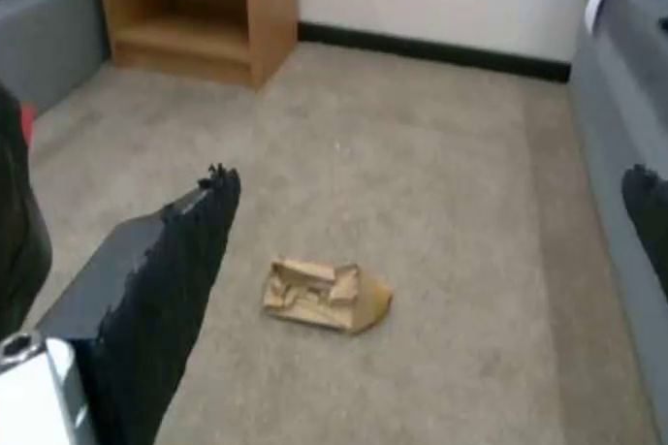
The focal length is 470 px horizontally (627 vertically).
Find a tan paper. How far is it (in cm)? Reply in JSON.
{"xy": [341, 299], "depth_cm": 65.4}
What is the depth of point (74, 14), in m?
1.106
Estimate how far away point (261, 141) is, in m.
1.034
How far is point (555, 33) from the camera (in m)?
1.355
